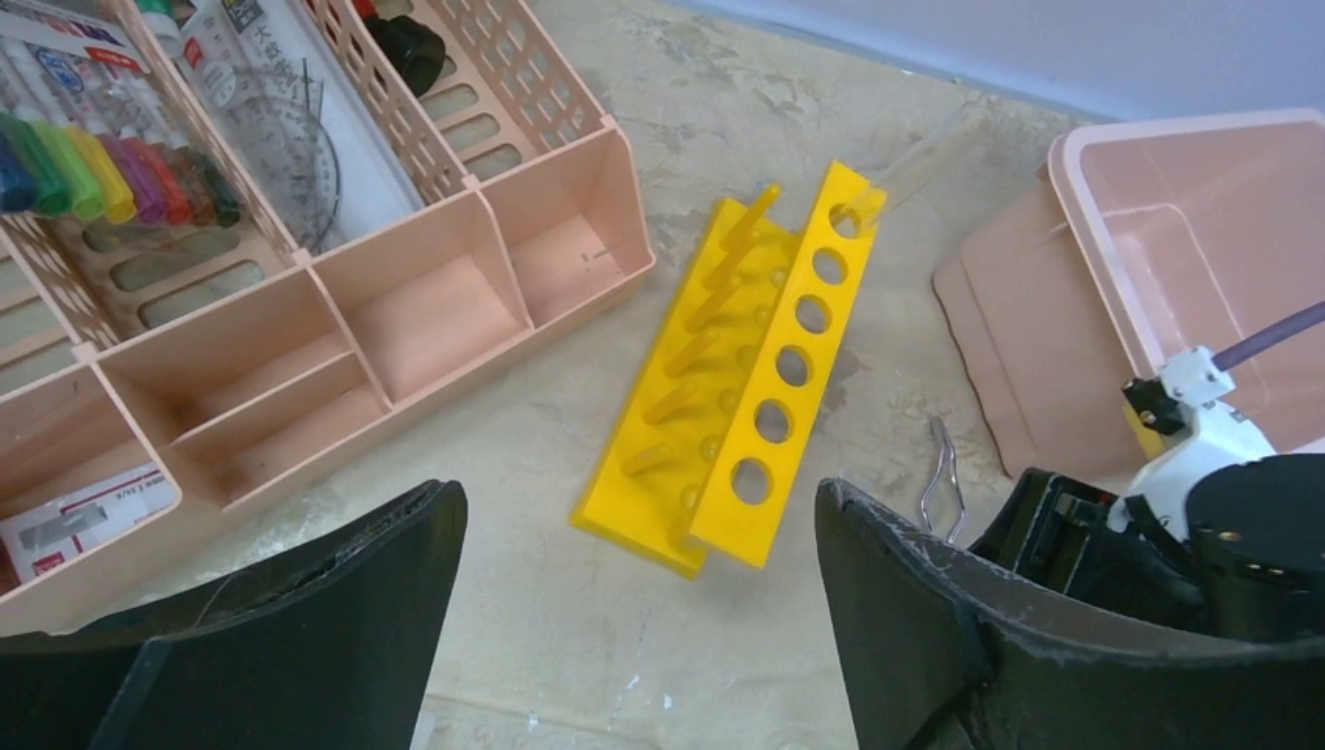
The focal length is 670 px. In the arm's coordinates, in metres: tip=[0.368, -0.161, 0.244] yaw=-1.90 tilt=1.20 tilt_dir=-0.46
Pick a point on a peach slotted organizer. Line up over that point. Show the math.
Peach slotted organizer: pixel (305, 383)
Where the gripper would land: (516, 568)
Error right in the image ≈ -0.104 m
Error up in the image ≈ 0.071 m
Image right, in the arm's axes = (cos(yaw), sin(yaw)) = (cos(-1.90), sin(-1.90)) = (-0.323, -0.946)
Image up, in the arm's axes = (-sin(yaw), cos(yaw)) = (0.946, -0.323)
Move = error right * image right + error up * image up = -0.104 * (-0.323, -0.946) + 0.071 * (0.946, -0.323) = (0.101, 0.075) m
Target = tip + move = (0.368, -0.161) + (0.101, 0.075) = (0.469, -0.086) m
Length of the move = sqrt(0.101^2 + 0.075^2) = 0.126 m
Lined up to begin with (within 0.02 m)? 0.126 >= 0.02, so no
